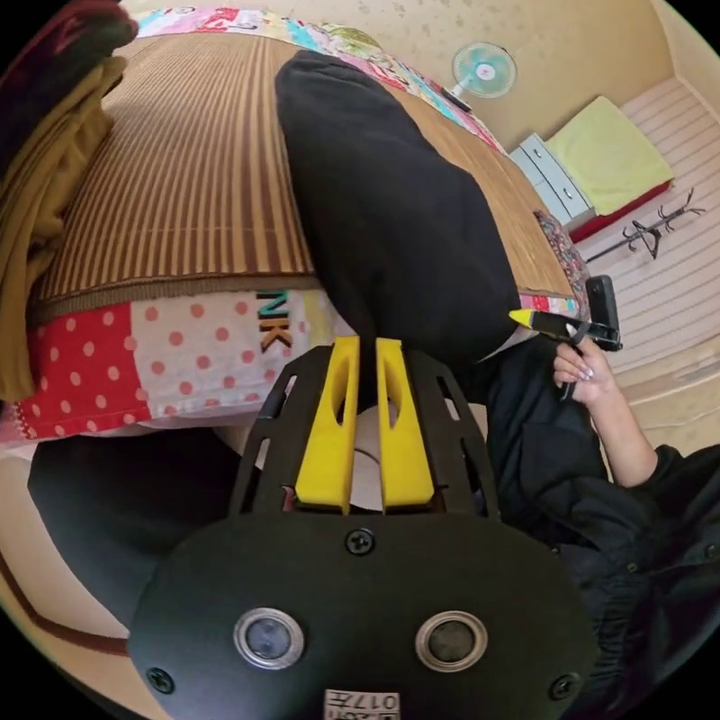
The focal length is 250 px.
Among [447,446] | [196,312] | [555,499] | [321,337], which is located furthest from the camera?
[555,499]

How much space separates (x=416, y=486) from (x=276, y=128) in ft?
1.281

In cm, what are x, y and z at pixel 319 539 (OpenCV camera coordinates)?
(-0.9, 4.0, 4.8)

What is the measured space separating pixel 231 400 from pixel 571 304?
38.75 inches

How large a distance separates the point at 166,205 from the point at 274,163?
0.415 feet

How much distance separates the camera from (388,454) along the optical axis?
0.073 metres

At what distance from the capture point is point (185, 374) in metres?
0.154

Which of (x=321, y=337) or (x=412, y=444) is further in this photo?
(x=321, y=337)

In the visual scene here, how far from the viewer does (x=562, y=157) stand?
4.467 feet

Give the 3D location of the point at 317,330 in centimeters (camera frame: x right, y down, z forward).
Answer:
(-3.6, -2.4, 20.9)

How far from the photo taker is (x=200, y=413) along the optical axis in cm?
17.7

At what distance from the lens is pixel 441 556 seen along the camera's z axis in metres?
0.044

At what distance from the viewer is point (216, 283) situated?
0.522 ft

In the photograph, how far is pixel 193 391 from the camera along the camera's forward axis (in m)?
0.160

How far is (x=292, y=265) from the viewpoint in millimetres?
193

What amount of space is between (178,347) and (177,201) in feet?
0.411

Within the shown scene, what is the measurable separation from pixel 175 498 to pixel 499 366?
623 mm

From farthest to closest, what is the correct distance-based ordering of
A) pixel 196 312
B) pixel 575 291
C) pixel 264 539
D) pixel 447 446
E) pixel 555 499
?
pixel 575 291 → pixel 555 499 → pixel 196 312 → pixel 447 446 → pixel 264 539

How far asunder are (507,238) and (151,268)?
2.075 ft

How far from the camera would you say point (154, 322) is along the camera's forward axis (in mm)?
137

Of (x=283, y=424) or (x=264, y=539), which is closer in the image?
(x=264, y=539)

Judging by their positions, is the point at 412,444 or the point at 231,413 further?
the point at 231,413

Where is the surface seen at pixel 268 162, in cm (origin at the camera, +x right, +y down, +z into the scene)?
(-10.0, -20.6, 20.8)
